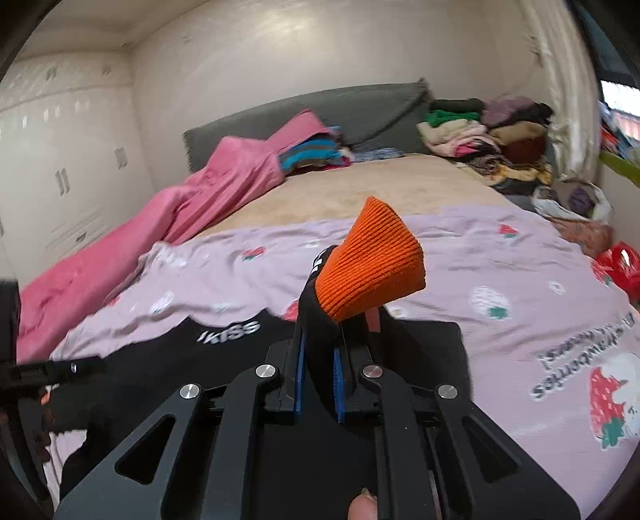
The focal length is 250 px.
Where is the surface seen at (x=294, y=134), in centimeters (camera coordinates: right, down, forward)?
(-16.6, -90.0, 155.1)

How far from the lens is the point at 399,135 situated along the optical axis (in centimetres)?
163.8

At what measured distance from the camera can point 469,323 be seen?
0.269m

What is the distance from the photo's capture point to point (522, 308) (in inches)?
10.07

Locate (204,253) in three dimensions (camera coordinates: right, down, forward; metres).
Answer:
(-0.319, -0.025, 0.635)

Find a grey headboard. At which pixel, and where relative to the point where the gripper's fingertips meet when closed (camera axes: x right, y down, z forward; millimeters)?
(320, 108), offset (18, -1261, 1549)

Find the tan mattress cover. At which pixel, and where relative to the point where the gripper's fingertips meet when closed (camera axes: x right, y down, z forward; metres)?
(360, 180), offset (0.199, -0.424, 0.976)

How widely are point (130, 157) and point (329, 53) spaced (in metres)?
2.308

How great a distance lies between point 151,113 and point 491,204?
3.116 meters

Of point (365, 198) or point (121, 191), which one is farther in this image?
point (121, 191)

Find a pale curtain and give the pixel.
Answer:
[560, 100]

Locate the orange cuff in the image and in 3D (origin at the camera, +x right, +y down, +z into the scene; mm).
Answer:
(370, 260), at (19, -1, 90)

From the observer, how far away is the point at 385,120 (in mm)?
1609

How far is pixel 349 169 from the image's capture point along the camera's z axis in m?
1.397

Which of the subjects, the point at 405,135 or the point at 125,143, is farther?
the point at 125,143

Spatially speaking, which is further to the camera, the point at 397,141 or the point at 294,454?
the point at 397,141

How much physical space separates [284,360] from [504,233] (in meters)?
0.554

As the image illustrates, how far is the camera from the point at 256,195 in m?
1.190

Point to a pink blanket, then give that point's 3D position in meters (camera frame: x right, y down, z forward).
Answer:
(160, 208), at (-0.606, -0.207, 0.787)

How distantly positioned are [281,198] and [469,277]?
0.908 metres

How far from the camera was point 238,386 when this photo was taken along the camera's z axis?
6.5 cm

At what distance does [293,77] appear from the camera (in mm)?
1692
